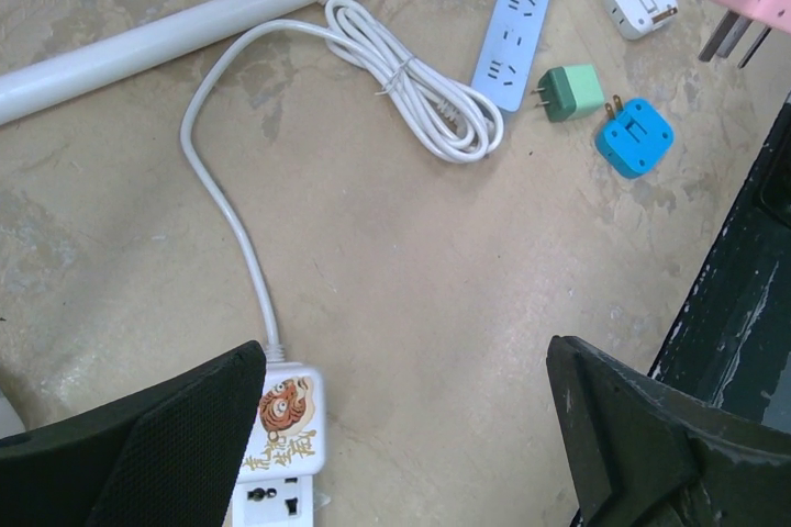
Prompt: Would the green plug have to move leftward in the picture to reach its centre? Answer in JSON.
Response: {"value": "yes"}

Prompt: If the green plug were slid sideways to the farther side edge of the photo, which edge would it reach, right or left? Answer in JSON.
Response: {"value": "left"}

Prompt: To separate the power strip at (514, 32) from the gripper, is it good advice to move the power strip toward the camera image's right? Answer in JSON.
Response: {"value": "yes"}

